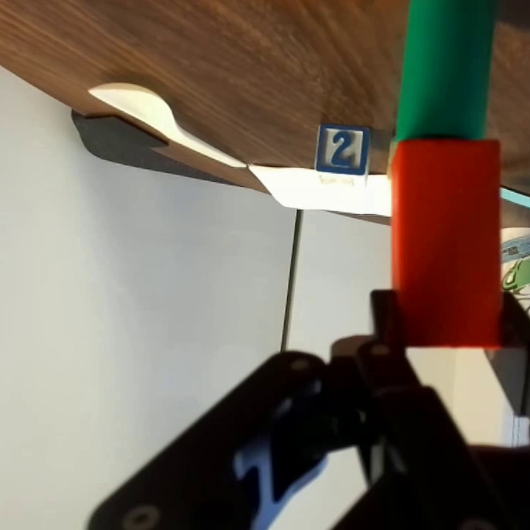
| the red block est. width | 0.030 meters |
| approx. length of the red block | 0.060 meters |
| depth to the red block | 0.156 meters |
